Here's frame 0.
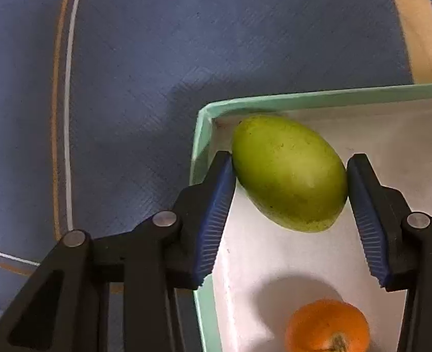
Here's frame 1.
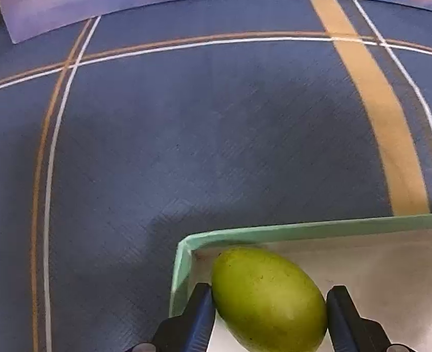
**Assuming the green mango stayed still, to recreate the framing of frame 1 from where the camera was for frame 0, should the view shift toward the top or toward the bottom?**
toward the top

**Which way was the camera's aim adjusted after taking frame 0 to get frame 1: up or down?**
up

